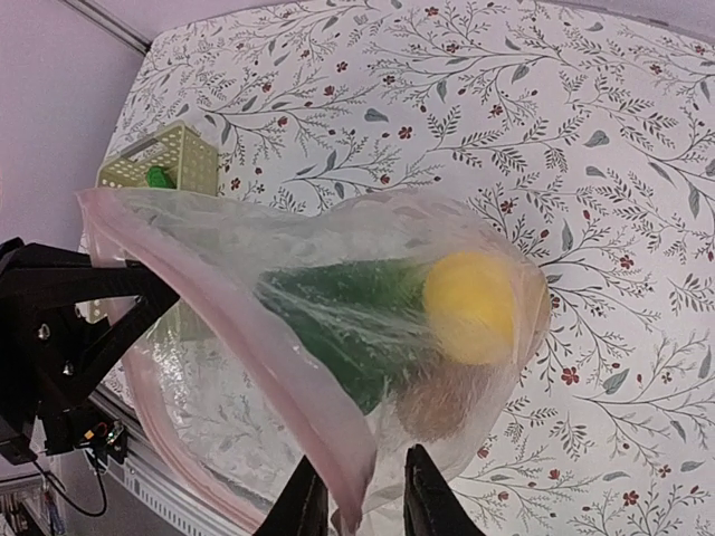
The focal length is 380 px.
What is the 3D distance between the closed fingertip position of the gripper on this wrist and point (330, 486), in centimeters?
1.7

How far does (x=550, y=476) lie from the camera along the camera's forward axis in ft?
1.021

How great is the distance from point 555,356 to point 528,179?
7.12 inches

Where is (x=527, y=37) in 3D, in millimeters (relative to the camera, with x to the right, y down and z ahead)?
(206, -279, 376)

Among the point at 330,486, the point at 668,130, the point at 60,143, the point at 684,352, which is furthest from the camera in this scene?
the point at 60,143

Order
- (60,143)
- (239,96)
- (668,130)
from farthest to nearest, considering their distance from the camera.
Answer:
1. (60,143)
2. (239,96)
3. (668,130)

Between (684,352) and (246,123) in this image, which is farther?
(246,123)

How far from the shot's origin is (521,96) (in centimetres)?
37.2

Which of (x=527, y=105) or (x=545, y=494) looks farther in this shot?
(x=527, y=105)

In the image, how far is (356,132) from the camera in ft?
1.429

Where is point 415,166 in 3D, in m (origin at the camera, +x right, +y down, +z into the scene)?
(0.061, -0.109, 0.405)

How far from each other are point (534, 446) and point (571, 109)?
0.357m

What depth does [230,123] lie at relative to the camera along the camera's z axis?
1.674 ft

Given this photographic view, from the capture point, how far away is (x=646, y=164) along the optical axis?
316mm

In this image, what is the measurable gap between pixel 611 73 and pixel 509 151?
0.172 metres

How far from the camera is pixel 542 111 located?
0.362m

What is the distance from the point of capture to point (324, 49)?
0.473m

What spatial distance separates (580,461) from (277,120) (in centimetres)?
54.3

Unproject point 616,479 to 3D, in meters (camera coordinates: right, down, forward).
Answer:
(0.262, 0.218, 0.285)

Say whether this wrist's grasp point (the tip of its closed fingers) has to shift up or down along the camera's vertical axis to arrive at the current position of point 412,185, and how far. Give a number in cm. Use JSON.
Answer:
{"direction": "up", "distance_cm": 13.9}

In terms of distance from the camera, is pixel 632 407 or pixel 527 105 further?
pixel 527 105

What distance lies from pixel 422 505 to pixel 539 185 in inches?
14.24

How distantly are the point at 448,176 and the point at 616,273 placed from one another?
0.663ft

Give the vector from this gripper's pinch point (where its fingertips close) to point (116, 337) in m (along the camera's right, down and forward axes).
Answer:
(-0.106, -0.022, 0.046)

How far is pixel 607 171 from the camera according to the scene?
331 mm

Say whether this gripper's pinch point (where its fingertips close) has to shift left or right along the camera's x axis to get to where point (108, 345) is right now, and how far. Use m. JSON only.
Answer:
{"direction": "left", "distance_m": 0.109}

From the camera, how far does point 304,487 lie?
0.072 meters
